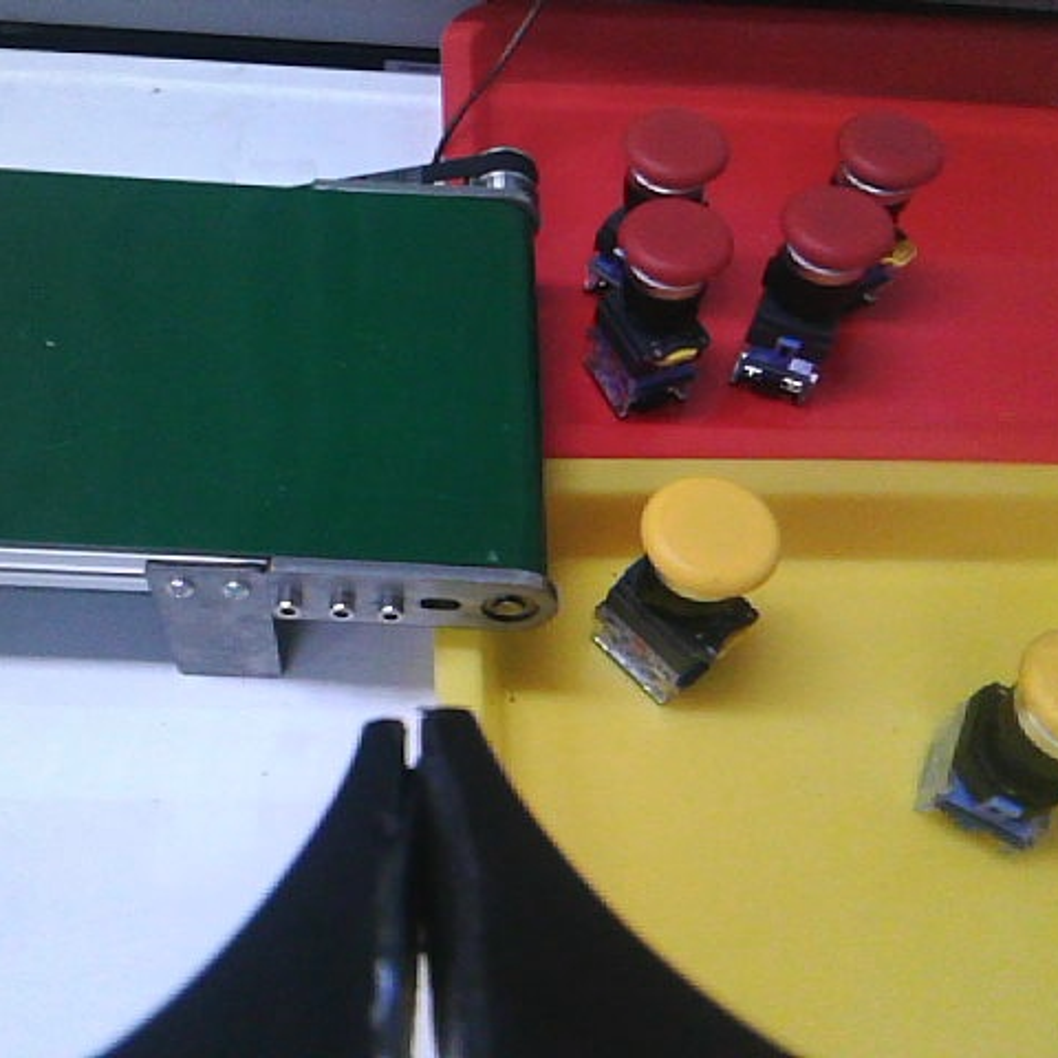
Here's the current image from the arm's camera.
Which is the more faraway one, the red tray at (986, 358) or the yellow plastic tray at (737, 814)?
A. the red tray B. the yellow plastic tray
A. the red tray

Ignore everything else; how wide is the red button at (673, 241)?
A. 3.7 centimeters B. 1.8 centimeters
A. 3.7 centimeters

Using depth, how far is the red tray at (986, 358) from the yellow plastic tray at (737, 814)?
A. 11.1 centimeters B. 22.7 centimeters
B. 22.7 centimeters

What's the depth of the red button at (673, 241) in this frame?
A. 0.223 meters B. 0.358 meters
B. 0.358 meters

